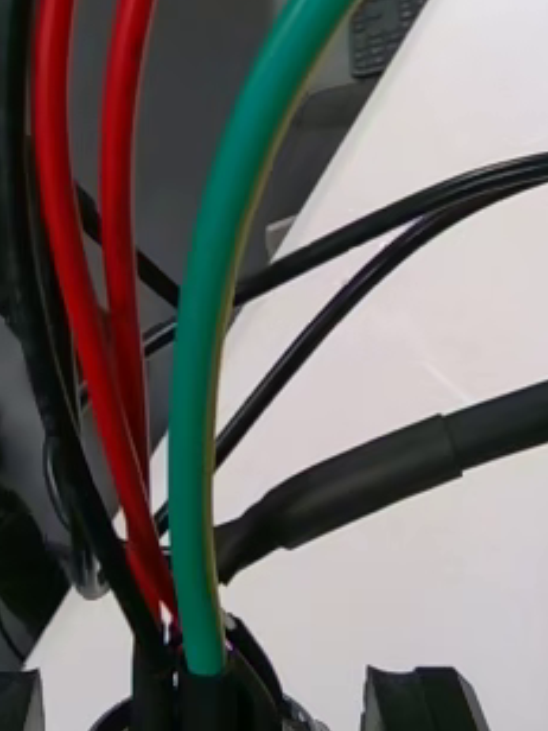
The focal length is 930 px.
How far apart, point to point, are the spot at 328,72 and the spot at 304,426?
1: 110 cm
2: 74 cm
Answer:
2
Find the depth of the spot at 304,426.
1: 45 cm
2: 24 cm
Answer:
1
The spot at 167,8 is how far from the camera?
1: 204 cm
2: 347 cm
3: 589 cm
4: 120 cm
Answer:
1
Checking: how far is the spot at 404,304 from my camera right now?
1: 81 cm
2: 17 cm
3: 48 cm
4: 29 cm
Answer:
3
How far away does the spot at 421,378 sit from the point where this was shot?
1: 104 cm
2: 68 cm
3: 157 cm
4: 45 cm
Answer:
4
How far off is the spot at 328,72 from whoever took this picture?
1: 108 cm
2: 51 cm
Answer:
1
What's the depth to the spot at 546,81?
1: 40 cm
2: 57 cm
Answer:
2
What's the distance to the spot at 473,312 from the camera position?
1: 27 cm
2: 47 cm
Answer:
2
